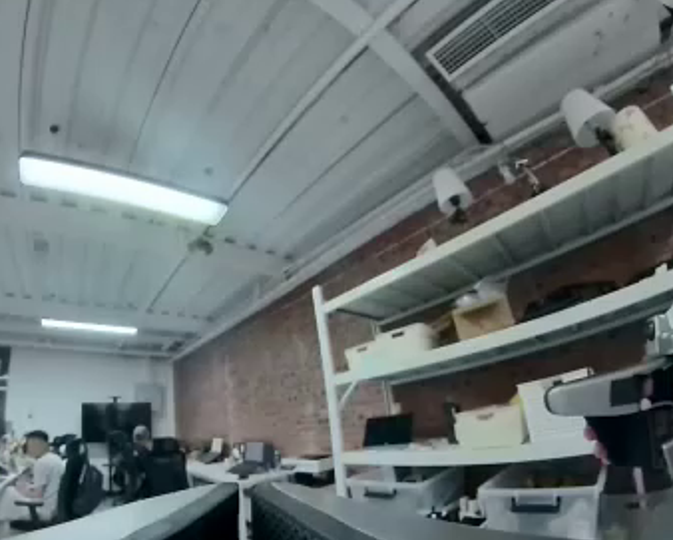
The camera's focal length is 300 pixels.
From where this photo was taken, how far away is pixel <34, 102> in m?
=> Approx. 1.06 metres.
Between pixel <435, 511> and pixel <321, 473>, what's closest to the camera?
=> Pixel <435, 511>.
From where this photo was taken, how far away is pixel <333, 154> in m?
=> Approx. 2.17 metres.
